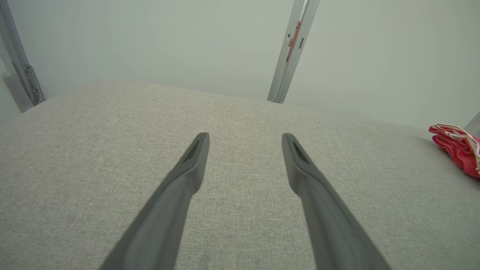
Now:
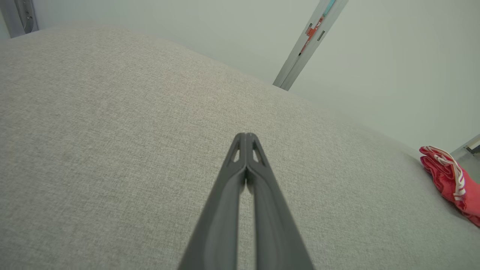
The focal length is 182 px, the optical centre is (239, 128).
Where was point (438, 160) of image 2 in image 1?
[450, 137]
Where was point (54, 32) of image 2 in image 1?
[52, 103]
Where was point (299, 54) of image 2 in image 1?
[285, 65]
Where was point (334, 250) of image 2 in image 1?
hidden
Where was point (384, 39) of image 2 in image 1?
[363, 30]
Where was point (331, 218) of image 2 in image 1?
hidden
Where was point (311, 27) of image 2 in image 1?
[290, 37]
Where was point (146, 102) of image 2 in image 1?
[139, 149]
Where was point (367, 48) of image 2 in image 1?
[349, 43]
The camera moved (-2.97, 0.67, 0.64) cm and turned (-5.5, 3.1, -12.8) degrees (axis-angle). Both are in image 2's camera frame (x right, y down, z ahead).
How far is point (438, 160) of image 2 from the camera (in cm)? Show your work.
In image 1: (450, 137)
Lens distortion: too large to triangulate
Depth ~ 40.9 cm
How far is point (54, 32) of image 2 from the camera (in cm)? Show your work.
In image 1: (52, 103)
Lens distortion: too large to triangulate
Depth ~ 28.0 cm
